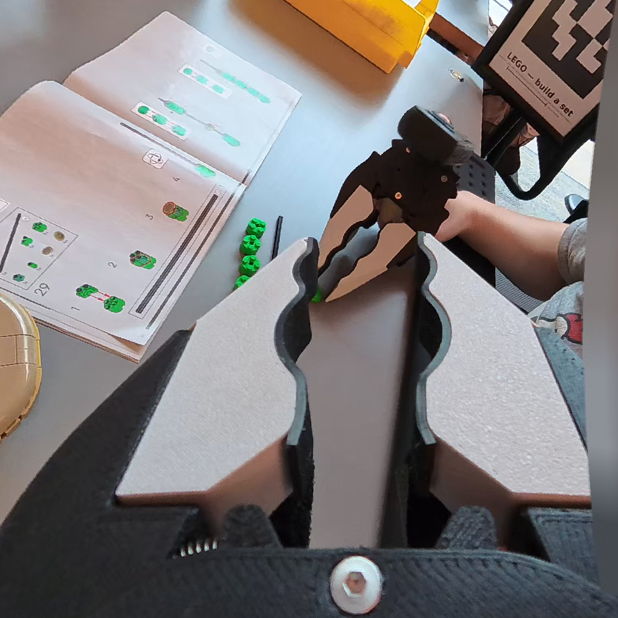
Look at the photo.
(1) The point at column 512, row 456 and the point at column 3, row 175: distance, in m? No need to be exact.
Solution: about 0.40 m
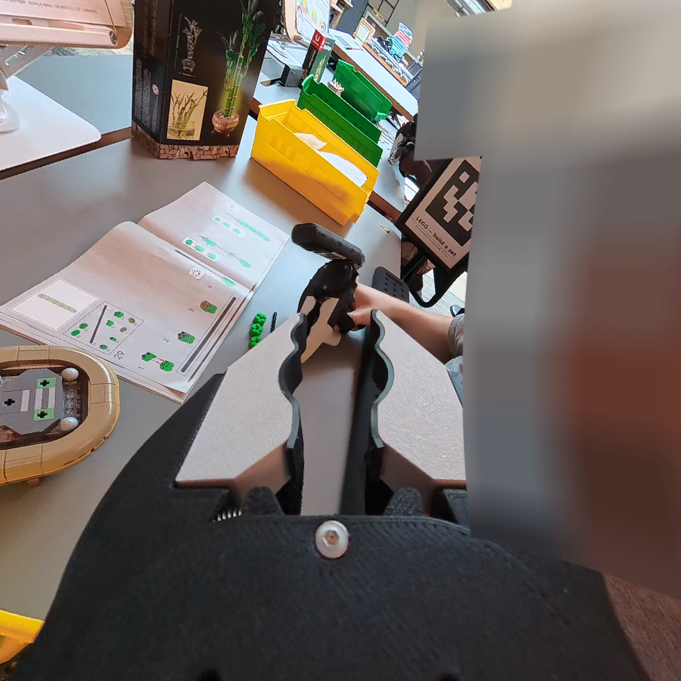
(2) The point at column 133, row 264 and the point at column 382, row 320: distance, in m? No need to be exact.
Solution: about 0.36 m
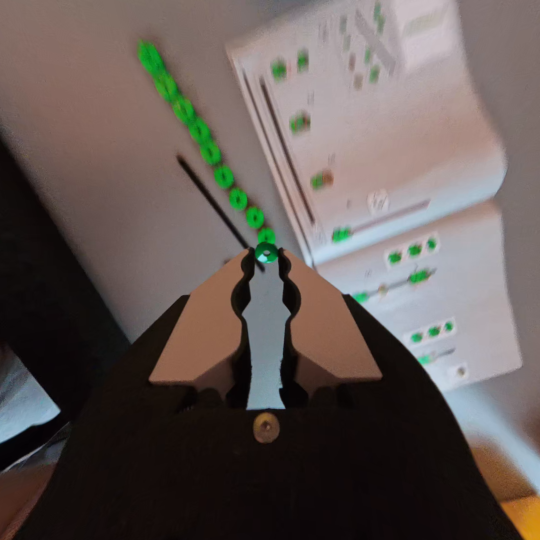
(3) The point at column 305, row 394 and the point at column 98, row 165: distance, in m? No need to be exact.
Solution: about 0.30 m
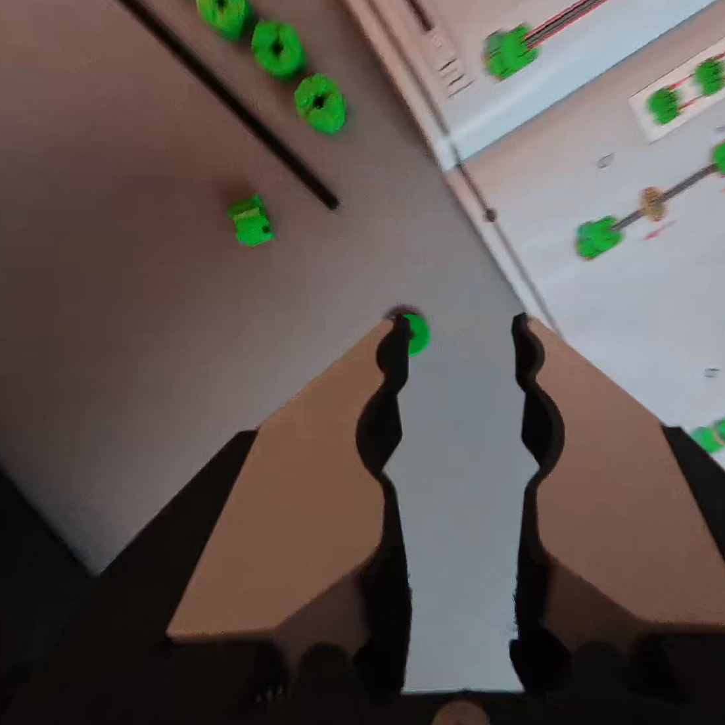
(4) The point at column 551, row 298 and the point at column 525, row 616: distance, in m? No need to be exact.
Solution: about 0.14 m
